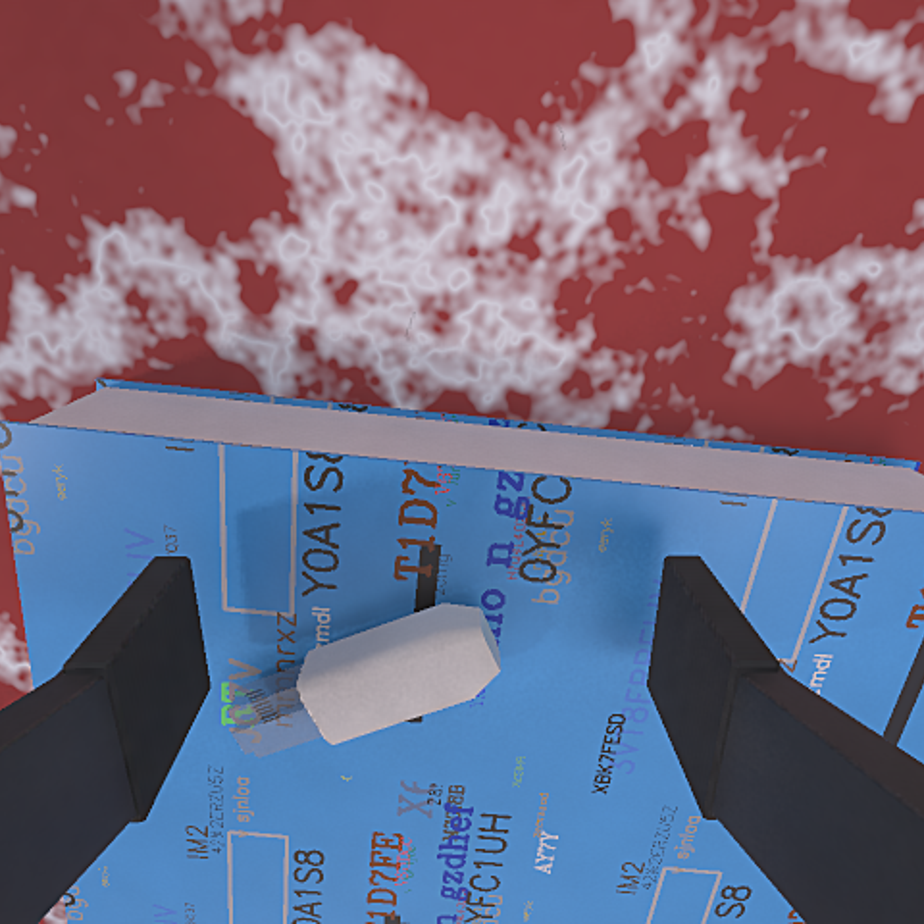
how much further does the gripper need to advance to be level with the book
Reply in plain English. Something like 9 millimeters.
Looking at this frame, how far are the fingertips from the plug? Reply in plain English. Around 14 millimeters to the plug.
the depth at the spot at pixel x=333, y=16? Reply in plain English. That's 115 millimeters.
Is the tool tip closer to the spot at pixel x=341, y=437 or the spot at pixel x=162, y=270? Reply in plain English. The spot at pixel x=341, y=437 is nearer.
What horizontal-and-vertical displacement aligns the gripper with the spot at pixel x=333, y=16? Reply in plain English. It needs 17 millimeters left and 97 millimeters up.
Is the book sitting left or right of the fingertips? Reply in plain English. Right, that's it.
